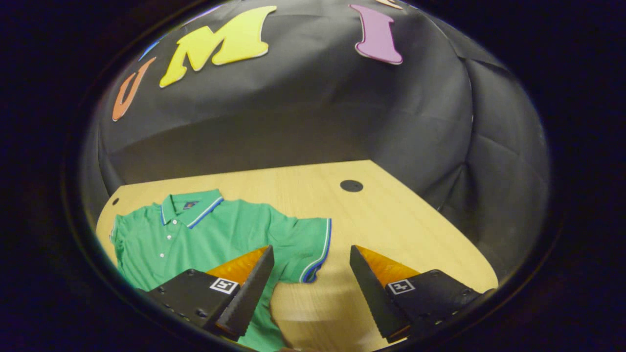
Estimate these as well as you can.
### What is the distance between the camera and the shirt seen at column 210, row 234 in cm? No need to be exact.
~19 centimetres

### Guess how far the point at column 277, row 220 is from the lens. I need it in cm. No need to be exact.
~25 centimetres

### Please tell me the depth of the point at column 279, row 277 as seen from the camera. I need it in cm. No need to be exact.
~14 centimetres

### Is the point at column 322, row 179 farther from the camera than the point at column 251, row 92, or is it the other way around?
the point at column 322, row 179

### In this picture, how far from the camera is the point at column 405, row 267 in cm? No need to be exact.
~9 centimetres

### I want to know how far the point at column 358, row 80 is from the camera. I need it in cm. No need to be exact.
~30 centimetres

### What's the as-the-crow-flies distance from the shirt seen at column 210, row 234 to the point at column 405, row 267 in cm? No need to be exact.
~26 centimetres

